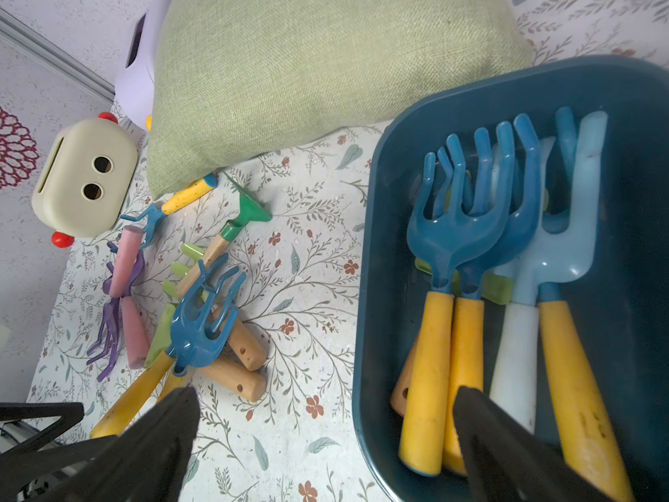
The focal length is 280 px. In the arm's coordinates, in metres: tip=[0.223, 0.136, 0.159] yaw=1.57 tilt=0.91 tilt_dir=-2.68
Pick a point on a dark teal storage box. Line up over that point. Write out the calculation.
Dark teal storage box: pixel (647, 302)
Going straight down, the gripper lands at: (408, 378)
Offset right in the image ≈ 0.132 m
Offset up in the image ≈ 0.041 m
Image right, in the arm's axes = (cos(yaw), sin(yaw)) = (cos(1.57), sin(1.57)) = (0.001, 1.000)
Image up, in the arm's axes = (-sin(yaw), cos(yaw)) = (-1.000, 0.001)
Move = offset right × image right + offset up × image up = 0.132 × (0.001, 1.000) + 0.041 × (-1.000, 0.001) = (-0.041, 0.132) m
New position = tip + move = (0.223, 0.136) + (-0.041, 0.132) = (0.182, 0.268) m
Distance to move = √((-0.041)² + 0.132²) = 0.138 m
Lined up already (within 0.02 m)? 0.138 ≥ 0.02, so no
